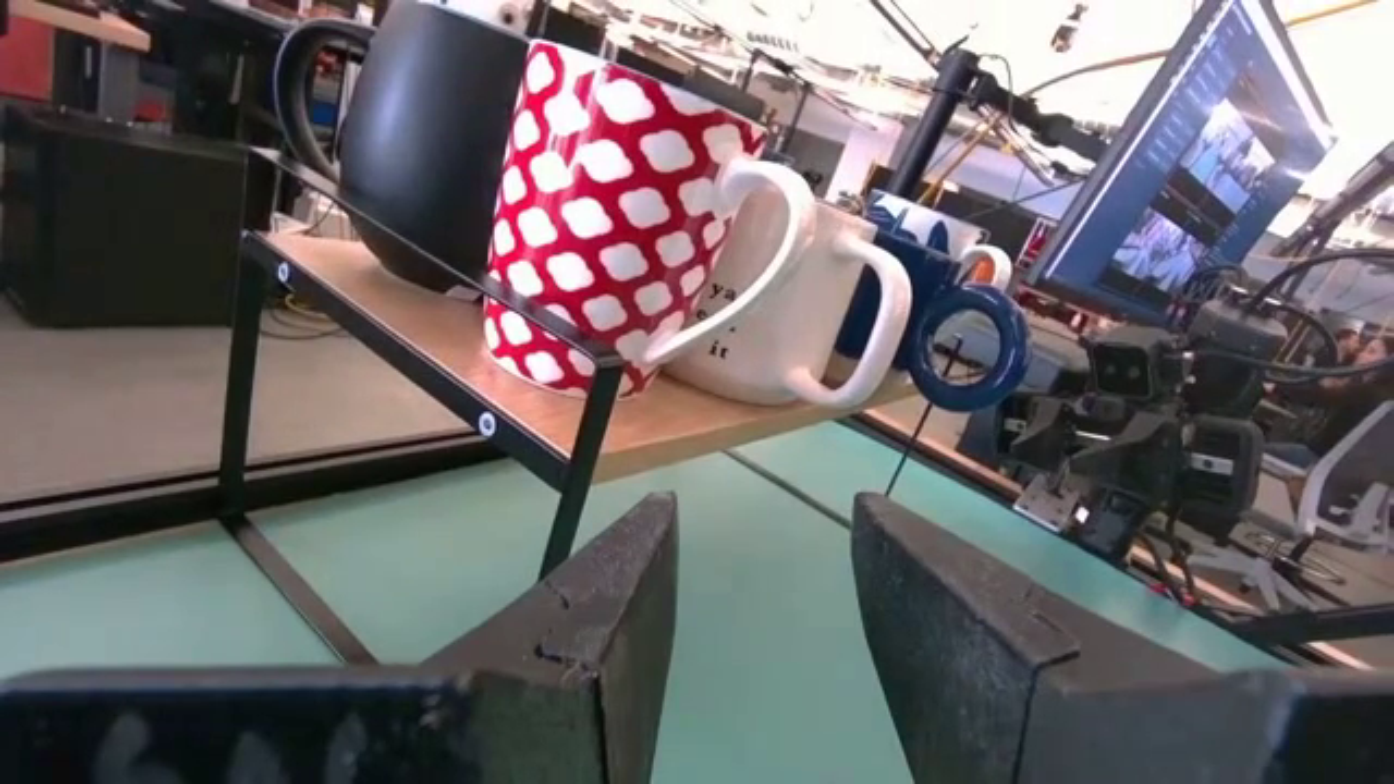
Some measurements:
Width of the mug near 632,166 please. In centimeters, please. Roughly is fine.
approx. 10 centimeters
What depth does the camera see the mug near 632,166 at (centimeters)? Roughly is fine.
approx. 21 centimeters
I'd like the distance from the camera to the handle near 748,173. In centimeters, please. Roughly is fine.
approx. 22 centimeters
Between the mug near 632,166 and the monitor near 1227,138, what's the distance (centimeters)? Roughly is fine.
approx. 120 centimeters
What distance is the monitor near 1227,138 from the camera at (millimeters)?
approx. 1040 millimeters
